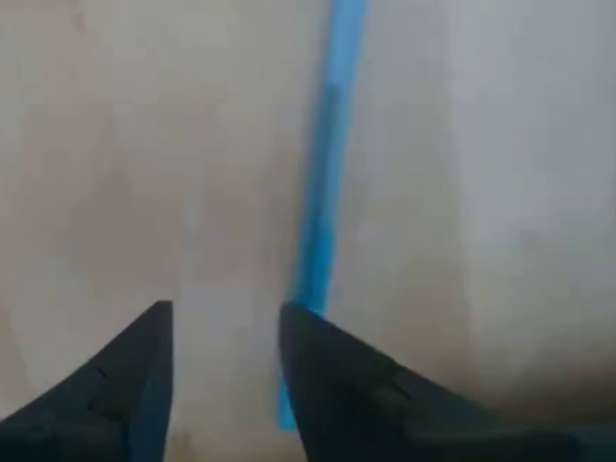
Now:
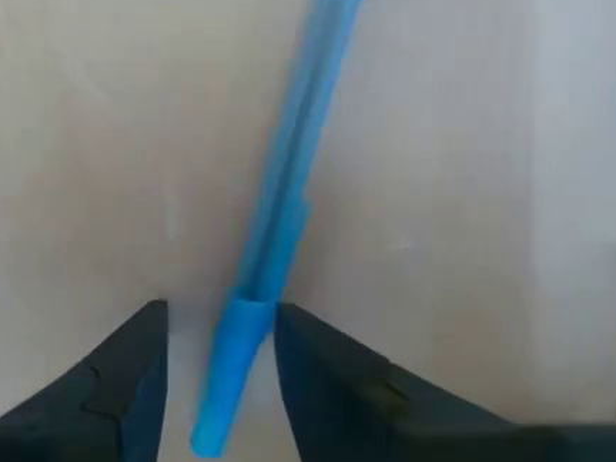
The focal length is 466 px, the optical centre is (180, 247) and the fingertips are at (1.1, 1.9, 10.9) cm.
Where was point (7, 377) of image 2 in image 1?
[61, 349]
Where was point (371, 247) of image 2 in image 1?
[347, 240]
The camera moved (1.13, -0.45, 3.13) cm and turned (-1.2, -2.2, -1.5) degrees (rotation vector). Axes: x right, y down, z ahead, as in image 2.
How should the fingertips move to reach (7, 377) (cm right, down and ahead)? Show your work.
Match in image 1: (61, 349)
Lens distortion: small
Without the rotation = (61, 349) rotated by (1.2, 2.2, 1.5) degrees = (78, 335)
Disparity in x = 78 - 7 = 71 px
Pixels from centre = 78 - 180 = -102 px
Depth = (focal length · move right - pixels from centre · move ahead) / disparity = (466 · 1.13 - (-102) · 3.13) / 71 = (526.58 - (-319.26)) / 71 = 845.84 / 71 = 11.9 cm
Right of the camera = (x - centre x) · depth / focal length = (7 - 180) · 11.9 / 466 = -4.4 cm
Down from the camera = (y - centre y) · depth / focal length = (377 - 247) · 11.9 / 466 = 3.3 cm
Offset = (right, down, depth) - fingertips = (-4.4, 3.3, 11.9) - (1.1, 1.9, 10.9) = (-5.5, 1.4, 1.0) cm
Between the fingers? no
